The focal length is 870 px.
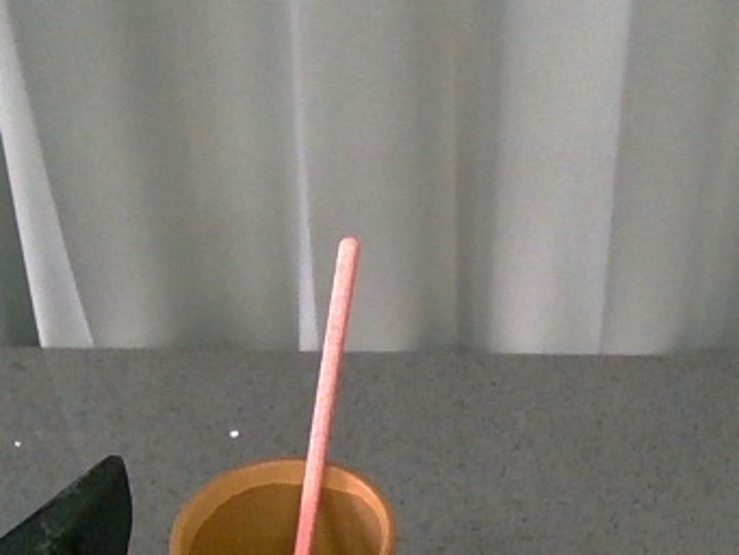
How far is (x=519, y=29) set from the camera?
53.3 centimetres

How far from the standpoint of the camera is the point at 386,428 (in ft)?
1.87

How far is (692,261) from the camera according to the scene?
23.89 inches

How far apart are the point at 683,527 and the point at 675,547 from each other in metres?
0.02

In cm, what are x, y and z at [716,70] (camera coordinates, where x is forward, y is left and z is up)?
(53.7, -21.9, 13.1)

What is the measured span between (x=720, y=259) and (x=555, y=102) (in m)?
0.18

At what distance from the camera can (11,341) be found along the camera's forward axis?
27.23 inches

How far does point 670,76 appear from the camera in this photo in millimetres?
525

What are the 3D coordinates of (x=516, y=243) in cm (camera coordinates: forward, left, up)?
(60.8, -10.4, 2.4)

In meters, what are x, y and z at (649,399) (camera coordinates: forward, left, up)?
(0.585, -0.192, -0.084)

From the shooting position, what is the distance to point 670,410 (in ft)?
1.89

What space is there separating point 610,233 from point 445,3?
18.6 cm

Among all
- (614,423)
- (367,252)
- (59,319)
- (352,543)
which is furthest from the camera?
(59,319)

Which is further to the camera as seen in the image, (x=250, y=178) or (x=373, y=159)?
(x=250, y=178)

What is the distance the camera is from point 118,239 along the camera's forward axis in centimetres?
62.0

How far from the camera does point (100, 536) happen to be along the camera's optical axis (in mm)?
91

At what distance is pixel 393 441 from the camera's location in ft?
1.83

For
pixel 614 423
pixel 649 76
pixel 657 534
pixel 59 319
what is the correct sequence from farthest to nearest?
pixel 59 319
pixel 614 423
pixel 649 76
pixel 657 534

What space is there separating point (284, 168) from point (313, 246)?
60 millimetres

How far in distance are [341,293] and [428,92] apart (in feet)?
0.86

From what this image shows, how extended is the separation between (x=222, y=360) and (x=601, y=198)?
0.30m

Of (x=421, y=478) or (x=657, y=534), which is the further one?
(x=421, y=478)

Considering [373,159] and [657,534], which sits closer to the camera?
[657,534]
